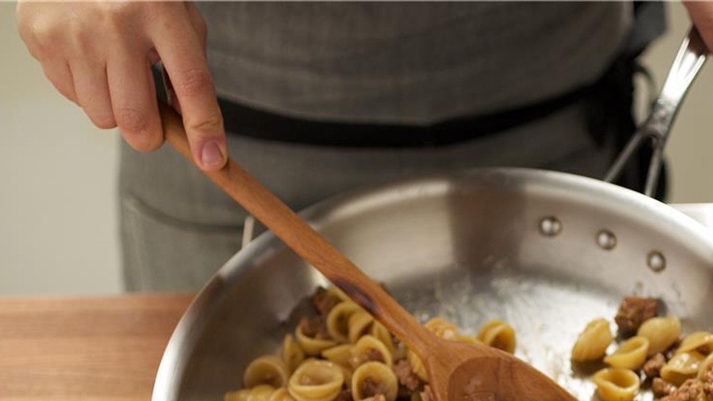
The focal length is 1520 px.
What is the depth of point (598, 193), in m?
0.746
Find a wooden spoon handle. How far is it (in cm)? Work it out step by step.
Pixel: (303, 238)
Endpoints: (160, 110), (431, 342)
Size in pixels = √((431 − 160)² + (342 − 110)²) = 357 px
Physical size ≈ 16.2 cm
Distance = focal length × physical size / size in pixels = 1520 × 16.2 / 357 = 69.0 cm
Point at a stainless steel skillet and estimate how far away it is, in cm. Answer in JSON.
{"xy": [469, 285], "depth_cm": 77.7}
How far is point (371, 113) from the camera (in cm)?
80.3
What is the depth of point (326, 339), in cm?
73.9
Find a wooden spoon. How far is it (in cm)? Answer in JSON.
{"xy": [442, 360], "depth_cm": 69.3}
